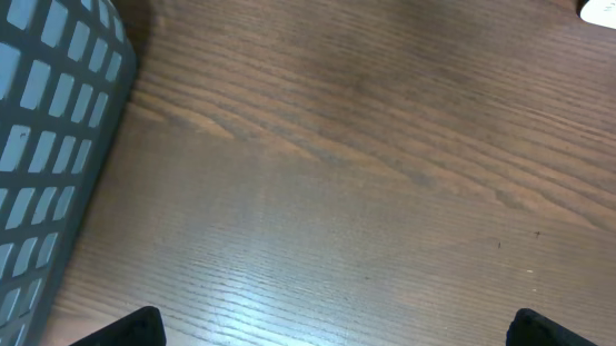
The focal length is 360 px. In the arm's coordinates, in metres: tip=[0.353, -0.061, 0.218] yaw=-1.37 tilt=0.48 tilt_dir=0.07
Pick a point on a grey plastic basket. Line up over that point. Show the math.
Grey plastic basket: pixel (56, 60)
Spot straight below the gripper: (314, 242)
Error right in the picture ≈ -0.150 m
Error up in the picture ≈ 0.113 m
Picture right, in the arm's axes = (cos(yaw), sin(yaw)) = (cos(-1.37), sin(-1.37)) = (0.199, -0.980)
Picture up, in the arm's axes = (-sin(yaw), cos(yaw)) = (0.980, 0.199)
Move = error right * picture right + error up * picture up = -0.150 * (0.199, -0.980) + 0.113 * (0.980, 0.199) = (0.081, 0.169) m
Goal = tip + move = (0.353, -0.061) + (0.081, 0.169) = (0.434, 0.108) m
Length of the move = sqrt(0.081^2 + 0.169^2) = 0.187 m
Lined up already (within 0.02 m)? 0.187 >= 0.02, so no
